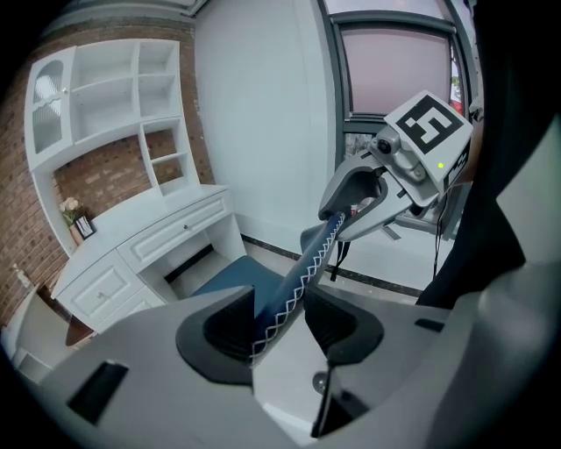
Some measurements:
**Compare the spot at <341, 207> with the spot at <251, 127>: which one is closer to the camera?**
the spot at <341, 207>

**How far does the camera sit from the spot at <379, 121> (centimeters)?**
56.9 centimetres

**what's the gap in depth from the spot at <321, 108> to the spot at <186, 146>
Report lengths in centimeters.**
21.8 centimetres

